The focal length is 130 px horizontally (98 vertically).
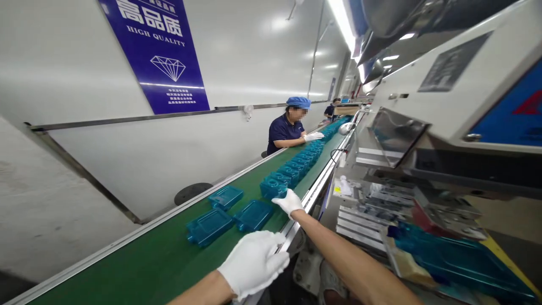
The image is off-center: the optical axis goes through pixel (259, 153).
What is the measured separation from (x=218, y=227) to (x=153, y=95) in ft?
4.106

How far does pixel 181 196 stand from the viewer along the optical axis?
1234 mm

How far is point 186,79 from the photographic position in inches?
43.11

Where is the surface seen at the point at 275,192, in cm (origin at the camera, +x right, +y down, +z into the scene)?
(5.8, 18.9, 48.2)

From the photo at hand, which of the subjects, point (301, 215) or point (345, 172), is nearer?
point (301, 215)

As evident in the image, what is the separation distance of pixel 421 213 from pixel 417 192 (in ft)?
0.181

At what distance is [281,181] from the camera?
54.4 cm

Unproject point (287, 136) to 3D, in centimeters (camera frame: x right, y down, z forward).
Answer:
(26.7, -21.5, 124.5)

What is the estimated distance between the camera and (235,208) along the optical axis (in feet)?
1.683

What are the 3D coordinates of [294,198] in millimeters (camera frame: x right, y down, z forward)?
(121, 208, 457)

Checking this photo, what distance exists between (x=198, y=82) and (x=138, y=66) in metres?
0.411

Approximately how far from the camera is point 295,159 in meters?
0.732

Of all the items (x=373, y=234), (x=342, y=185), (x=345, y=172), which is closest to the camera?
(x=373, y=234)

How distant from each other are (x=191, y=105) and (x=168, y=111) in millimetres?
211

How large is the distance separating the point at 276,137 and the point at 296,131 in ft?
0.996

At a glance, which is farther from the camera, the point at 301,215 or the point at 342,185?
the point at 342,185

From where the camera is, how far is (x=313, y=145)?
3.169ft

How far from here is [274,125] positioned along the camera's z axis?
1232 mm

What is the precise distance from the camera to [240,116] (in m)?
1.911

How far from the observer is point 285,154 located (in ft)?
3.590

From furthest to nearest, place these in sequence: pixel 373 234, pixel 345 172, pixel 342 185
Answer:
pixel 345 172, pixel 342 185, pixel 373 234

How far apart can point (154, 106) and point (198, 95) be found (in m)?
0.390
